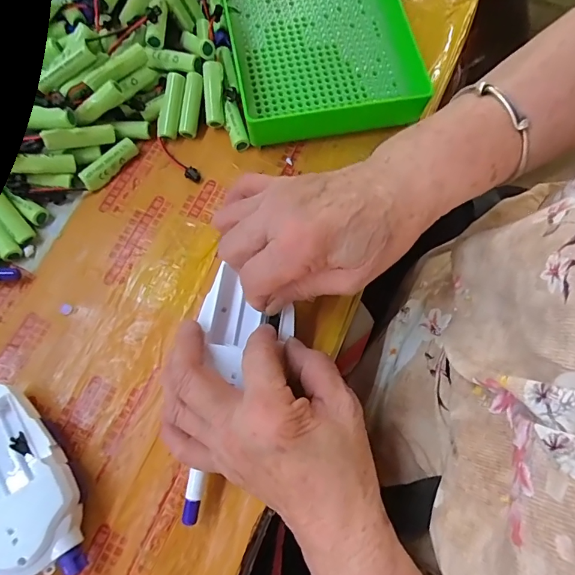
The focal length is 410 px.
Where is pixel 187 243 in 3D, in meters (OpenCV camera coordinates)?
(-0.077, -0.034, 0.316)

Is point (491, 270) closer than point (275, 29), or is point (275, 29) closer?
point (491, 270)

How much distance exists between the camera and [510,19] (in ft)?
1.73

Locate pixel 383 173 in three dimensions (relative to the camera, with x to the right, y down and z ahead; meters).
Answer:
(0.054, -0.064, 0.233)

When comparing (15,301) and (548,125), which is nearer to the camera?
(548,125)

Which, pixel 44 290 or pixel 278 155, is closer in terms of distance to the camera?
pixel 44 290

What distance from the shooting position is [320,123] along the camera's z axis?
12.75 inches

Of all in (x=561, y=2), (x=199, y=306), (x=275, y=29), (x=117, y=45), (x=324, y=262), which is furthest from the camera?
(x=561, y=2)

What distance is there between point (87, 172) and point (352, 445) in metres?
0.28

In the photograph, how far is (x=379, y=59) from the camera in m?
0.36

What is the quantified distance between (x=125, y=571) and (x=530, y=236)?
0.30 m

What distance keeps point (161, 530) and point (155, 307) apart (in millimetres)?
145

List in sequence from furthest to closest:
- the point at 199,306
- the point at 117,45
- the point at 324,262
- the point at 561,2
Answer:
the point at 561,2 → the point at 117,45 → the point at 199,306 → the point at 324,262

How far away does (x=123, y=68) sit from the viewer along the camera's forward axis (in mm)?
319

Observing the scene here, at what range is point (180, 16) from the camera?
358 mm

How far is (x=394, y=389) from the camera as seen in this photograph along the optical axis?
0.29m

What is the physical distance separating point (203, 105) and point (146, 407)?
9.52 inches

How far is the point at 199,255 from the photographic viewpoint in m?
0.31

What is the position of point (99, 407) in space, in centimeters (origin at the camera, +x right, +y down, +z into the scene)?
(-12.8, 8.1, 28.0)

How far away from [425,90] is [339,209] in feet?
0.54

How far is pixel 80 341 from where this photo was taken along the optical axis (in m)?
0.29

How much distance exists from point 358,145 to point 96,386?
0.904 ft

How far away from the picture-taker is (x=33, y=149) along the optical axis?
0.30m
